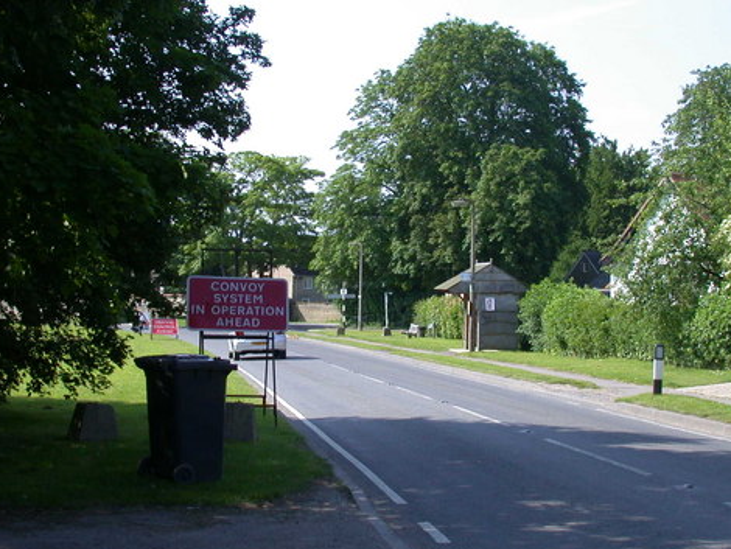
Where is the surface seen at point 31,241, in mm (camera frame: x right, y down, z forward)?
(-3104, -304, 9708)

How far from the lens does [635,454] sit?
13622 mm

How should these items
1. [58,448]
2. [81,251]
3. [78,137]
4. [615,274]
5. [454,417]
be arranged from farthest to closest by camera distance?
[615,274], [454,417], [58,448], [81,251], [78,137]

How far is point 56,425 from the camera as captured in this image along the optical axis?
52.6 feet

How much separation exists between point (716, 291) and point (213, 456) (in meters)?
21.9

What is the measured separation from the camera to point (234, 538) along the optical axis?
823 centimetres

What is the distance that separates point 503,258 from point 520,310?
54.2ft

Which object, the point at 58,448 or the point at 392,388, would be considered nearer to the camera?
the point at 58,448

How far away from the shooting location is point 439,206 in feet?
202

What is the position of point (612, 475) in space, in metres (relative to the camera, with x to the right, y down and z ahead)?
(2.79, 2.27, 11.80)

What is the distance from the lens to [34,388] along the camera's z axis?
15.2m

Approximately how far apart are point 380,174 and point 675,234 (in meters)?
34.3

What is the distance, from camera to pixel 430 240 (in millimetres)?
61515

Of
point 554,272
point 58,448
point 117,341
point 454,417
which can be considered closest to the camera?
point 58,448

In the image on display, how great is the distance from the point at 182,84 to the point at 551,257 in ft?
154

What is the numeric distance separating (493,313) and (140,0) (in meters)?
34.0

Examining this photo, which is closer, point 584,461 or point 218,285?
point 584,461

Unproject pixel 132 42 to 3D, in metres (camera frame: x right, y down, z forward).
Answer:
(-2.91, -2.90, 13.03)

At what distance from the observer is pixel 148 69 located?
13637 mm

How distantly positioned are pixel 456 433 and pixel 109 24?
852 cm

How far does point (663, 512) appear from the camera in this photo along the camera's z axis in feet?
31.2

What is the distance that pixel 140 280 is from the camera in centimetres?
1557

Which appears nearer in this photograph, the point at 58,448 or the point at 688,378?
the point at 58,448
